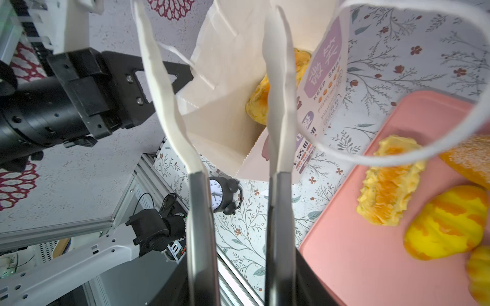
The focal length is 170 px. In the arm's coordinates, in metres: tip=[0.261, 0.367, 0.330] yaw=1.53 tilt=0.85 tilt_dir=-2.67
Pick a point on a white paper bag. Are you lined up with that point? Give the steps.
White paper bag: at (225, 66)
Where the gripper would land if it went straight down: (241, 246)
Gap right in the picture ≈ -0.066 m
Gap up in the picture ≈ 0.184 m
Picture right, in the arm's axes = (cos(yaw), sin(yaw)) = (cos(1.53), sin(1.53)) = (0.041, 0.999)
Picture up, in the arm's axes = (-sin(yaw), cos(yaw)) = (-0.999, 0.041)
Move = gap right * picture right + gap up * picture up = -0.066 * (0.041, 0.999) + 0.184 * (-0.999, 0.041) = (-0.187, -0.058) m
New position = tip + move = (0.261, 0.367) + (-0.187, -0.058) = (0.074, 0.309) m
Distance to move = sqrt((-0.187)^2 + (-0.058)^2) = 0.196 m
Lined up (within 0.02 m)? 0.196 >= 0.02, so no
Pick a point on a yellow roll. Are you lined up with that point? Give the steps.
Yellow roll: at (445, 222)
Where the gripper would land if it went straight down: (241, 246)
Gap right in the picture ≈ 0.179 m
Gap up in the picture ≈ -0.013 m, after correcting for the viewing angle (in raw pixels, the point is above the landing spot)
Picture right, in the arm's axes = (cos(yaw), sin(yaw)) = (cos(1.53), sin(1.53)) = (0.041, 0.999)
Picture up, in the arm's axes = (-sin(yaw), cos(yaw)) = (-0.999, 0.041)
Move = gap right * picture right + gap up * picture up = 0.179 * (0.041, 0.999) + (-0.013) * (-0.999, 0.041) = (0.020, 0.178) m
New position = tip + move = (0.261, 0.367) + (0.020, 0.178) = (0.281, 0.545) m
Distance to move = sqrt(0.020^2 + 0.178^2) = 0.179 m
Lined up (within 0.02 m)? 0.179 >= 0.02, so no
